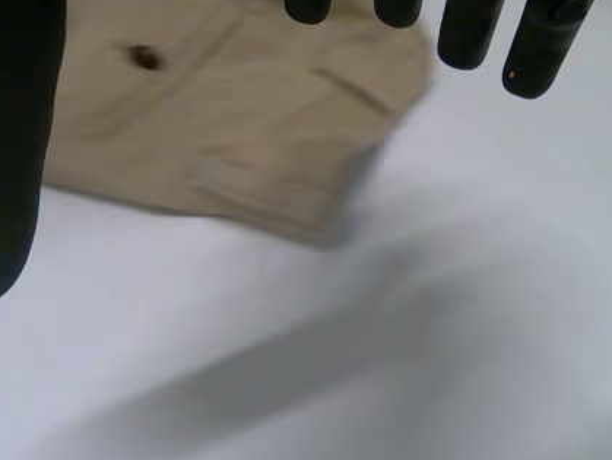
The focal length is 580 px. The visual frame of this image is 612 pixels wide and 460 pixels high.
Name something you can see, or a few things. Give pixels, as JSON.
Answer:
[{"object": "trousers", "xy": [203, 98]}]

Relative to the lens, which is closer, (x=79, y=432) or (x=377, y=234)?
(x=79, y=432)

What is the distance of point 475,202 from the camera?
27.8 cm

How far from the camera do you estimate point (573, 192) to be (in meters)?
0.300

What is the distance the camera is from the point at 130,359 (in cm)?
20.4

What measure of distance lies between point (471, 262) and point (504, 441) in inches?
3.14

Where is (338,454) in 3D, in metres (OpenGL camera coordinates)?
(0.010, -0.072, -0.184)

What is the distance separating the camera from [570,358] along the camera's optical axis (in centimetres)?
22.4

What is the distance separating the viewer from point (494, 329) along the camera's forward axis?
0.227 metres

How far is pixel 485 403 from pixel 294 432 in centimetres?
6.8

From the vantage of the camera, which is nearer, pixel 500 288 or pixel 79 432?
pixel 79 432

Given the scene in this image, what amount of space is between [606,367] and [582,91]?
0.222 m

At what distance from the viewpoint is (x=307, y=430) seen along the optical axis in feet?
0.619

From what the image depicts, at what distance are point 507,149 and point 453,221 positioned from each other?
0.076m

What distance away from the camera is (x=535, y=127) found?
13.27 inches

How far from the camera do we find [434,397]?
200 mm

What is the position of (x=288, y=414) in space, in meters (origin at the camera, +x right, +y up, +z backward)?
(-0.006, -0.061, -0.192)
